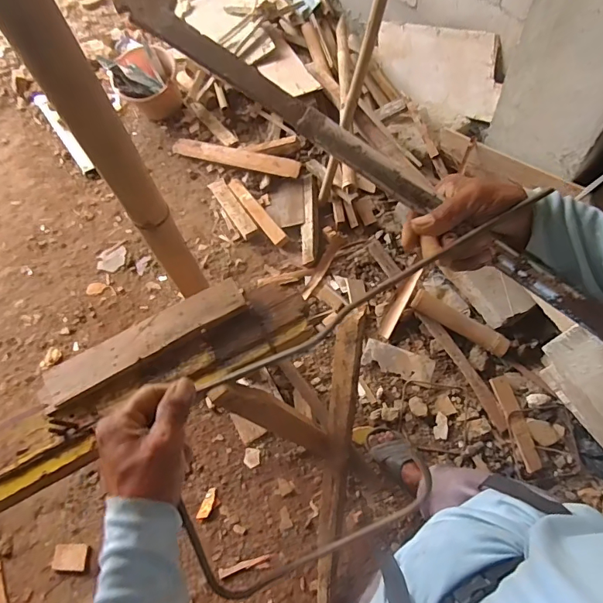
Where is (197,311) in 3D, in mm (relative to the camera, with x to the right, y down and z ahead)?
(-165, 16, 749)

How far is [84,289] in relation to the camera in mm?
1779

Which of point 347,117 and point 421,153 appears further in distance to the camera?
point 421,153

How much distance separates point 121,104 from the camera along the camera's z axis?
2.152m

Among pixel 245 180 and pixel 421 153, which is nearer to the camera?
pixel 421 153

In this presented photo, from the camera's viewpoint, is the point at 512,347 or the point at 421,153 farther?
the point at 421,153

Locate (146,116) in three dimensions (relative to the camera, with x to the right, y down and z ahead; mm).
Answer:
(-680, -829, 2100)

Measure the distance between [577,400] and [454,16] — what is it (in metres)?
1.428

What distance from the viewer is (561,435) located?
136.4 cm

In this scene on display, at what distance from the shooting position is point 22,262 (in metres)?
1.835

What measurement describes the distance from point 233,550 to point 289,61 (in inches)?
73.01

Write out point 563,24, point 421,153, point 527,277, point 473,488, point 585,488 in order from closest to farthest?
point 527,277
point 473,488
point 563,24
point 585,488
point 421,153

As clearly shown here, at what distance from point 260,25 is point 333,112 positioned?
50.7 centimetres

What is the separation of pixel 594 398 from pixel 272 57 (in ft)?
5.961

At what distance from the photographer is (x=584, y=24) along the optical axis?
105.1 cm

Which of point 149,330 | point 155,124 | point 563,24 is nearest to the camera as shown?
point 149,330

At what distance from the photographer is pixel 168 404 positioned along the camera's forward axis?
15.44 inches

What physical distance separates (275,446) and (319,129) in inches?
48.11

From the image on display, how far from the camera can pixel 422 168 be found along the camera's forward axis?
1661 mm

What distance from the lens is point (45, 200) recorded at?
6.563 ft

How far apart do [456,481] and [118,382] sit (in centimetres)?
56.8

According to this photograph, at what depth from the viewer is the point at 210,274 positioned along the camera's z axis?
1750mm

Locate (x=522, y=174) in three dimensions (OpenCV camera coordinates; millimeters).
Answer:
(729, -417, 1401)
